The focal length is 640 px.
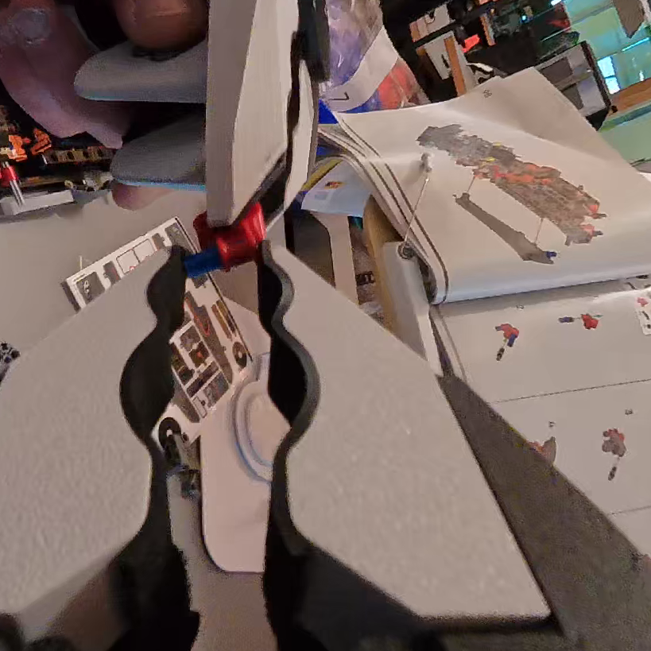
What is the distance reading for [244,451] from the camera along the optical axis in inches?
20.30

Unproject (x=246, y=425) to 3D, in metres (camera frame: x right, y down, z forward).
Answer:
(-0.074, 0.082, 0.524)

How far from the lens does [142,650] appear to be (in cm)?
36.9

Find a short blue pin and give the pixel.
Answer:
(199,264)

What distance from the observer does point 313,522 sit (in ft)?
0.242

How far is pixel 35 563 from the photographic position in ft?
0.209

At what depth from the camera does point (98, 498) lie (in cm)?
7.2

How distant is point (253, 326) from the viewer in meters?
0.590

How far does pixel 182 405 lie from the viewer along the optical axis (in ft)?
1.534

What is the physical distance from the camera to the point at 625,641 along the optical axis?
0.223ft
